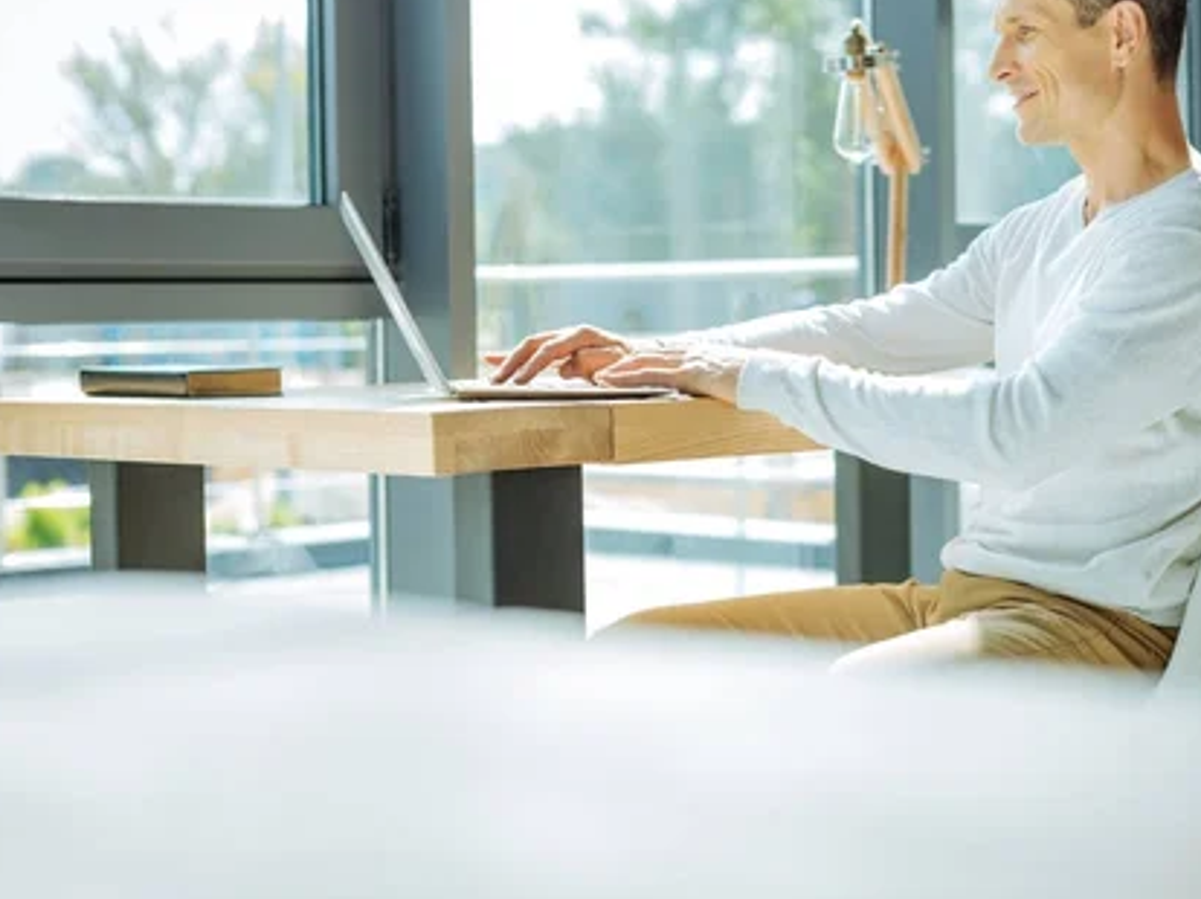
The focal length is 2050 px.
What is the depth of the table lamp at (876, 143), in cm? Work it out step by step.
Edges: (840, 48), (907, 276)
Actual span ≈ 34.8 cm
Span in pixels = sqrt((907 - 840)^2 + (276 - 48)^2) = 238 px
Distance from the camera = focal length * actual span / span in pixels = 2050 * 34.8 / 238 = 299.7 cm
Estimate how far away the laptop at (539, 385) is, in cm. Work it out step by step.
Edges: (339, 196), (665, 399)
Actual span ≈ 34.9 cm
Span in pixels = sqrt((665 - 339)^2 + (399 - 196)^2) = 384 px
Distance from the camera = focal length * actual span / span in pixels = 2050 * 34.9 / 384 = 186.3 cm
